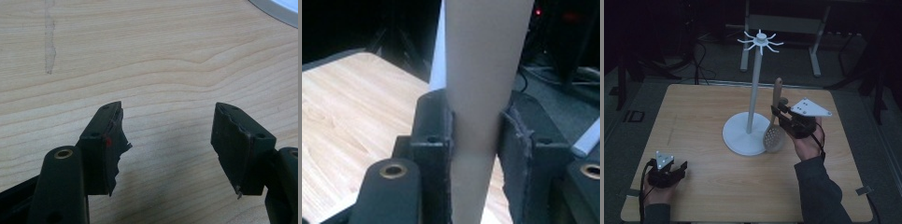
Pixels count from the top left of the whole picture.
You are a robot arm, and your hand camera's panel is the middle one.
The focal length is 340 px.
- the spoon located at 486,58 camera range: 8 centimetres
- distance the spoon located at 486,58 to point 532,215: 4 centimetres
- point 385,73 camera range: 63 centimetres
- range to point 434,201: 8 centimetres
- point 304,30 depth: 155 centimetres
